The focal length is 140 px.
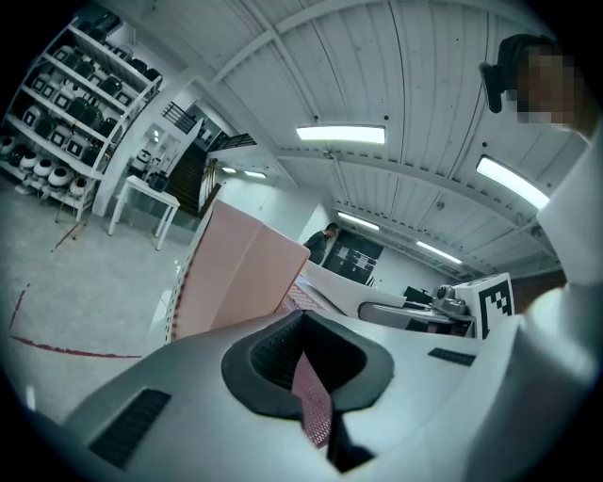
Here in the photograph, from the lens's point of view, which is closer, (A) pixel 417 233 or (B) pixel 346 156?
(B) pixel 346 156

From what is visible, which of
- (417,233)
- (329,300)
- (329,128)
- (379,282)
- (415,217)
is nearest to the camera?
(329,300)

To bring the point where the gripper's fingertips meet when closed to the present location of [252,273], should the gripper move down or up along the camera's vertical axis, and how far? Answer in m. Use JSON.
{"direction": "up", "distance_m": 0.028}

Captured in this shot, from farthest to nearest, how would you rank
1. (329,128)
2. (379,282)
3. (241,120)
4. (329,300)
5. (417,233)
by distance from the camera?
(379,282) → (417,233) → (241,120) → (329,128) → (329,300)

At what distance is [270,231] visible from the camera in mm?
101

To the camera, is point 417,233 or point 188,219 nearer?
point 417,233

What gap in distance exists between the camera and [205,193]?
411.8 centimetres

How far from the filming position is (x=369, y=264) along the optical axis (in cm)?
422.1

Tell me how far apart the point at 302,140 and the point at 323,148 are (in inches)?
17.28

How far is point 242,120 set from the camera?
2.10 meters

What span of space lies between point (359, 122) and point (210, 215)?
7.128 ft

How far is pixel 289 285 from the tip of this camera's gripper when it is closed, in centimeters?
3.0

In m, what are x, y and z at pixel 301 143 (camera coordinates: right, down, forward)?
(-0.003, -1.917, 2.490)

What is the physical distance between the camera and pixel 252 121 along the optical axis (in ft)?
7.41

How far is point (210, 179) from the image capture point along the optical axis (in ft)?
14.23

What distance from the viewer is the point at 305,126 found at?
157.6cm

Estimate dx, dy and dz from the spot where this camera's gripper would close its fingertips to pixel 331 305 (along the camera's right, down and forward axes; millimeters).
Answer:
(33, 38, 77)

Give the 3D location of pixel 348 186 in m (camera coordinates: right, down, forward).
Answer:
(1.080, -1.261, 3.138)

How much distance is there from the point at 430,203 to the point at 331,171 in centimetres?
208.5

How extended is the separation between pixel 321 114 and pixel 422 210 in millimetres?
2516

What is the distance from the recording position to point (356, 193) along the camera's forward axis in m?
3.18

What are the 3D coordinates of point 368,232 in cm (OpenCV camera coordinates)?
(215.3, -23.9, 433.7)

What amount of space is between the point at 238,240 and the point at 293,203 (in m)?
3.94

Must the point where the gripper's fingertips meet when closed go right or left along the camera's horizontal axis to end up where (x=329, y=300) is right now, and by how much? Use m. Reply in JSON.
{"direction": "right", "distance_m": 0.031}

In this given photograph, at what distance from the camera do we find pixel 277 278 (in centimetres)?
11.9

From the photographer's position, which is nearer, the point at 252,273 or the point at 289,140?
the point at 252,273

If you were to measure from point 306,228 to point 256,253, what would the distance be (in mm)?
3539
